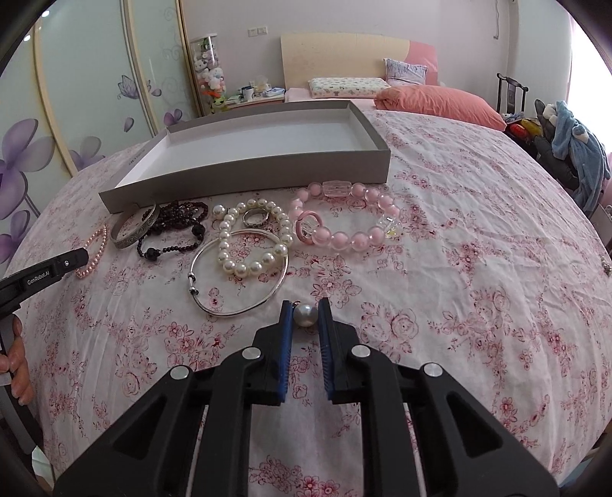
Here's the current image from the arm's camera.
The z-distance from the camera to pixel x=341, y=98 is 1.496 m.
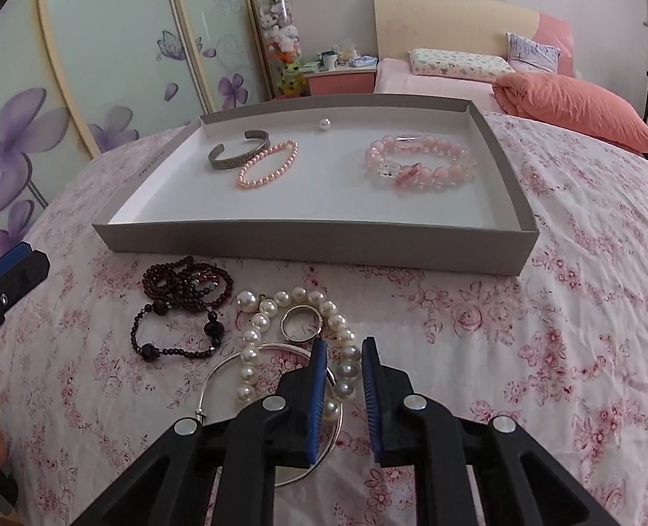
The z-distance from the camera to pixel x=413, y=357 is 0.122 m.
